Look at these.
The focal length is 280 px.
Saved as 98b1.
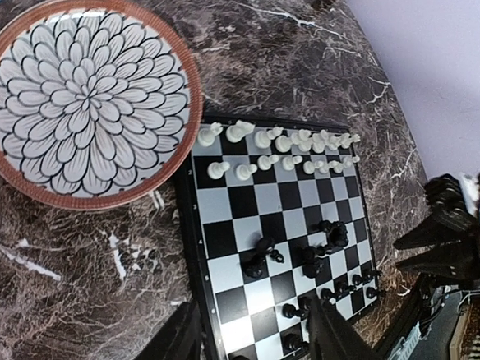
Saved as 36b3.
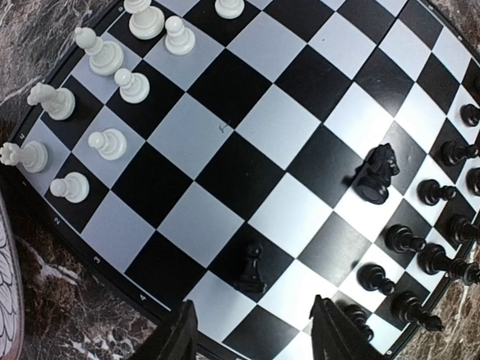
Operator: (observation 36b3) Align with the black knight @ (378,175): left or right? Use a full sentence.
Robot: Compared with the jaws, the black knight @ (378,175) is off to the right.
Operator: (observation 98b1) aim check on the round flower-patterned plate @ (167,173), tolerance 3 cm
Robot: No.
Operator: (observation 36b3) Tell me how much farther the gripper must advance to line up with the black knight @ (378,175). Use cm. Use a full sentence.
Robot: The gripper's remaining advance to be level with the black knight @ (378,175) is 5.5 cm.
